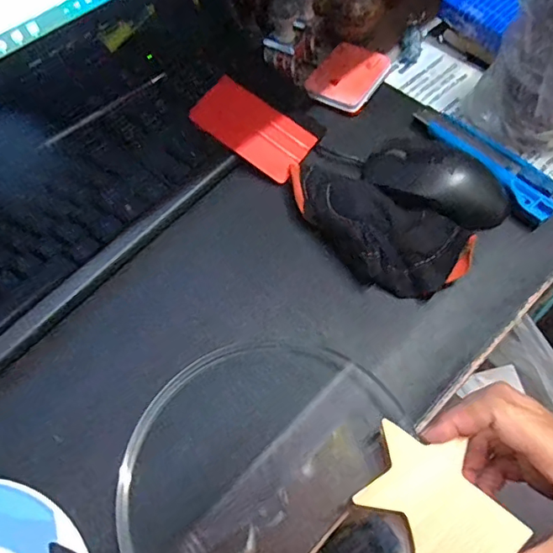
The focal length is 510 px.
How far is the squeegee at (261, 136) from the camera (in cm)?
43.7
